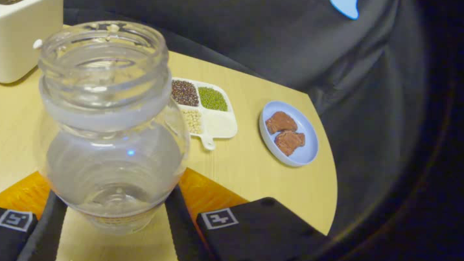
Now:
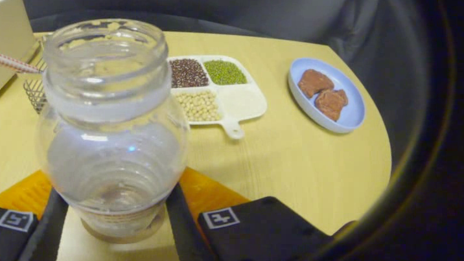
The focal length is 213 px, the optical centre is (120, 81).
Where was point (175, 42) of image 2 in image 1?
[178, 63]
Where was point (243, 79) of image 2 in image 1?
[225, 108]
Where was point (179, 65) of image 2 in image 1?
[179, 85]
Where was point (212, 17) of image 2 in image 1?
[215, 46]
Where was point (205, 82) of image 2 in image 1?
[195, 103]
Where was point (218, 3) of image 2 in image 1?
[223, 35]
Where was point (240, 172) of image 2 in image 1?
[205, 173]
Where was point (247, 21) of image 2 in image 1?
[243, 55]
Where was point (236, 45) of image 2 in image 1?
[227, 78]
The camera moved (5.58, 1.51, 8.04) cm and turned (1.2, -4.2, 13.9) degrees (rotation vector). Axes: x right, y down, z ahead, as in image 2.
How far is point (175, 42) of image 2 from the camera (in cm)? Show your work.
Match in image 1: (178, 63)
Lens distortion: too large to triangulate
Depth by eye ≈ 42.2 cm
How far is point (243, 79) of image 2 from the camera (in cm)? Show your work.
Match in image 1: (225, 108)
Lens distortion: too large to triangulate
Depth by eye ≈ 29.7 cm
